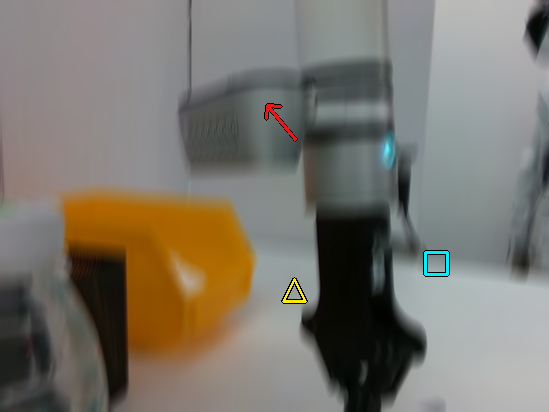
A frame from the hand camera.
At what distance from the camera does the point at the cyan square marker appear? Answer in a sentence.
The camera is 247.1 cm from the point at the cyan square marker.

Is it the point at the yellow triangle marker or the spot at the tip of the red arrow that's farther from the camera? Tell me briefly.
Looks like the point at the yellow triangle marker.

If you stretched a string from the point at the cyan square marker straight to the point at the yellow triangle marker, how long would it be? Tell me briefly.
Close to 196.0 cm.

